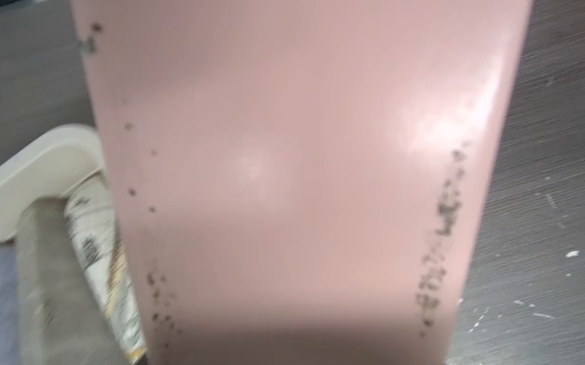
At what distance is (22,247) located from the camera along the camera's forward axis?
243 millimetres

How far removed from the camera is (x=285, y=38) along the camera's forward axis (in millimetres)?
45

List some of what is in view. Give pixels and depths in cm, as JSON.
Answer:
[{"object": "pink case", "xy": [301, 131], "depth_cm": 4.9}]

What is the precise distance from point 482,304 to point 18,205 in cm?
45.4

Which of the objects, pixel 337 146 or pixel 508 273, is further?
pixel 508 273

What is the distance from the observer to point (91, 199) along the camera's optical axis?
0.26m

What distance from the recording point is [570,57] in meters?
0.40

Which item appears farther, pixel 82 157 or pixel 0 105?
pixel 0 105

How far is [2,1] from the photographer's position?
1.514ft

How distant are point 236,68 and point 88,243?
0.840 ft

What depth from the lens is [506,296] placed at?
1.180 feet

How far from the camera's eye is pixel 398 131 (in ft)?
0.16

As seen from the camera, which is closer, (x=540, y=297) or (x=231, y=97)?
(x=231, y=97)

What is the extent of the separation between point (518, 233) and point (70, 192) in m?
0.45

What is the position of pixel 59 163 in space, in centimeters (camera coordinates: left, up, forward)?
(17.3, 1.3, 23.1)

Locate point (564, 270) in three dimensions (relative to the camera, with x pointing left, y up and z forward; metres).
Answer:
(-0.300, -0.092, 0.361)

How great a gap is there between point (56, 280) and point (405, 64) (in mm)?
274

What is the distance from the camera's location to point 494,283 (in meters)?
0.36
